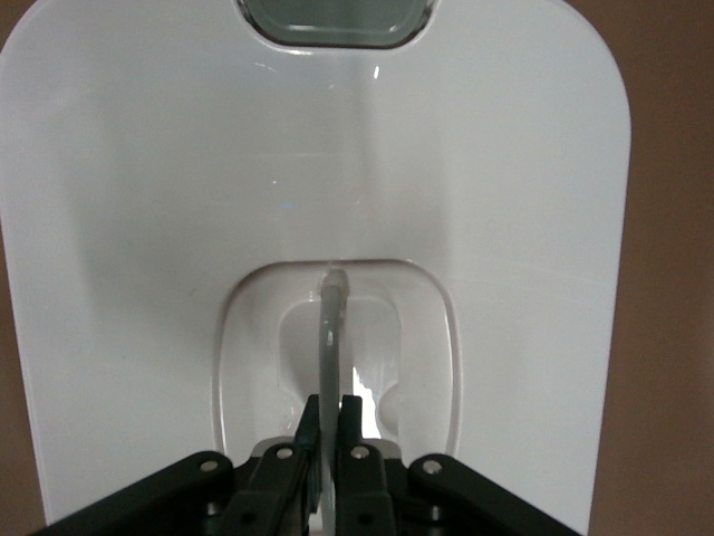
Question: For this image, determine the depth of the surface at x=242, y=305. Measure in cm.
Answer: 16.8 cm

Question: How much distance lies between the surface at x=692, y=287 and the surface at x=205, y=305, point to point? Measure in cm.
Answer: 46.2 cm

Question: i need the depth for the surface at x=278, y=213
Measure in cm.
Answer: 16.5 cm

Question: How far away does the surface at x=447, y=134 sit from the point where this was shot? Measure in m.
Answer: 0.172 m

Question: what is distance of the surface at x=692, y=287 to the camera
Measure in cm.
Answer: 42.1 cm

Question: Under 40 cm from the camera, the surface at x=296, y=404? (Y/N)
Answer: Y

